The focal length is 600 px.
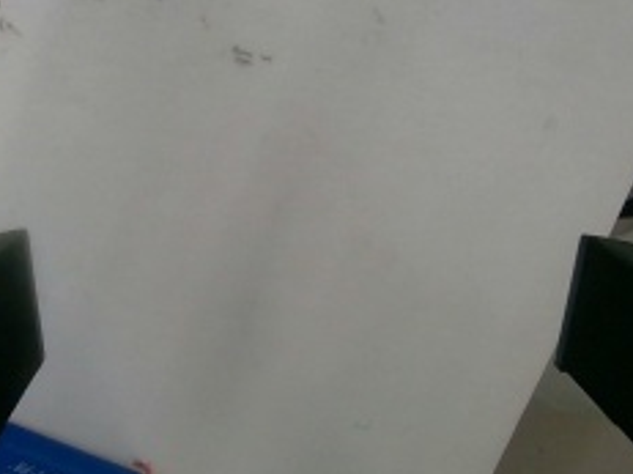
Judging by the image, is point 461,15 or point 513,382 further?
point 513,382

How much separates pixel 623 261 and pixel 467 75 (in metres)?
0.164

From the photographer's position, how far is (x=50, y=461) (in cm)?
24.5

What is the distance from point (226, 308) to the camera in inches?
9.92

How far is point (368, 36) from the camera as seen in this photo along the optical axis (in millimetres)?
236

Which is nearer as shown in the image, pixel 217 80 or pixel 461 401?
pixel 217 80

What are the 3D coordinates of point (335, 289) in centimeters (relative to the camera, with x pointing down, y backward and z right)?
(2.2, -25.3, 0.7)

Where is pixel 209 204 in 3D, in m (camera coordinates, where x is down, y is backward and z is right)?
(-0.014, -0.244, -0.045)

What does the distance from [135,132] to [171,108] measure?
0.059 ft

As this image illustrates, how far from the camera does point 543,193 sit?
0.820 feet

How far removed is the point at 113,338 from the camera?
0.828 ft

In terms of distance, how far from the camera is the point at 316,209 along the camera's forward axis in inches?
9.70

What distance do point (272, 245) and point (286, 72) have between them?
0.229ft

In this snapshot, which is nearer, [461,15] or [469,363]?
[461,15]

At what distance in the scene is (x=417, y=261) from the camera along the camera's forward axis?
9.93 inches

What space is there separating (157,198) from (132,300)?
0.046 meters

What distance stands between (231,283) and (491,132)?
121 mm

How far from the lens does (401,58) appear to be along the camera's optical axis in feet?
0.781

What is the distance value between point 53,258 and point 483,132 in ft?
0.608

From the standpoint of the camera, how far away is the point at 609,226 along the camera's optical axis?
254mm

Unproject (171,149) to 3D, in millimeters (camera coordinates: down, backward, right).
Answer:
(-36, -239, -60)
